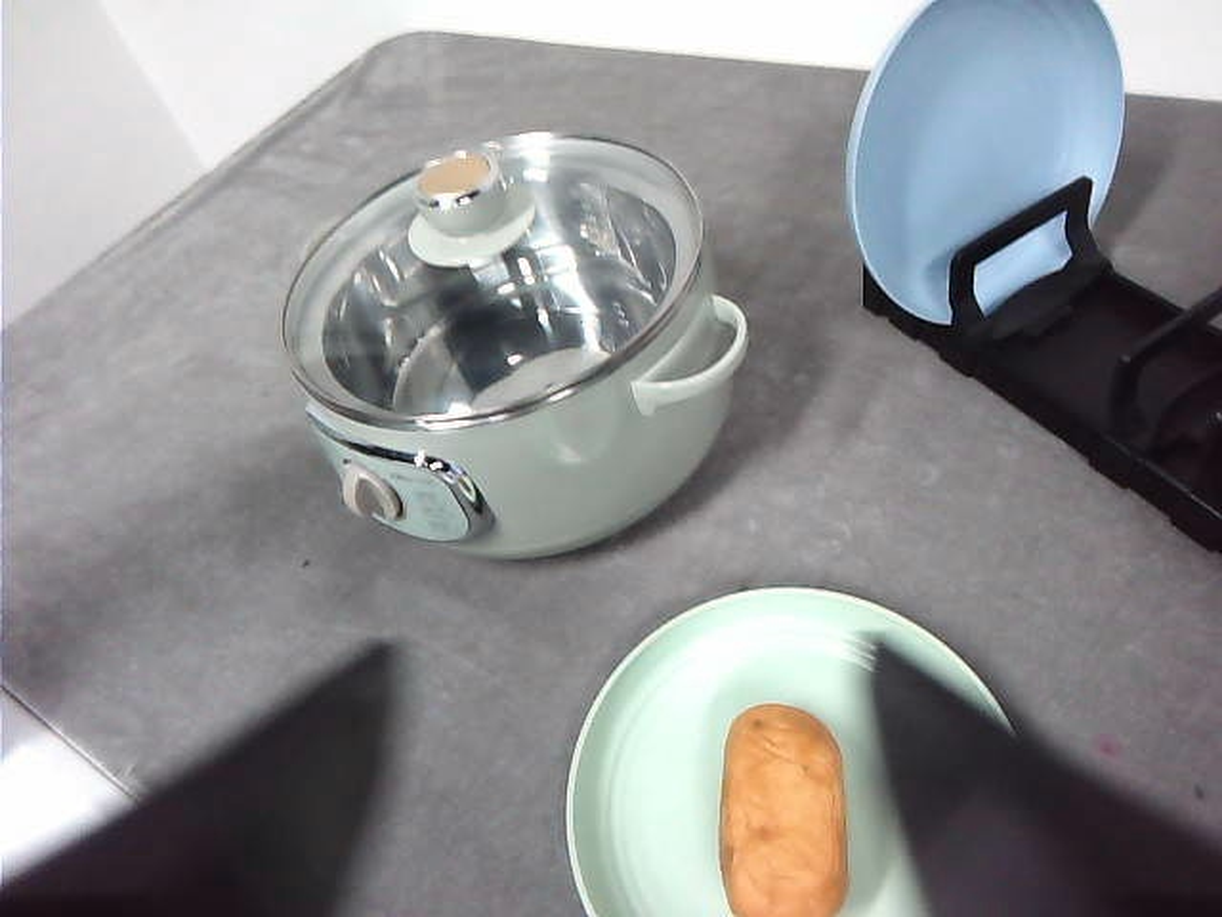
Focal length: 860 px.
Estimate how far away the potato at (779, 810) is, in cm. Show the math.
Real size ≈ 4.9 cm
Opposite edges: (722, 810), (844, 810)
Apparent size = 844 - 722 = 122 px
Depth = focal length · real size / apparent size = 860 · 4.9 / 122 = 34.5 cm
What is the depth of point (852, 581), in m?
0.464
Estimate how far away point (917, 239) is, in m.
0.532
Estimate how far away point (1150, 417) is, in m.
0.469
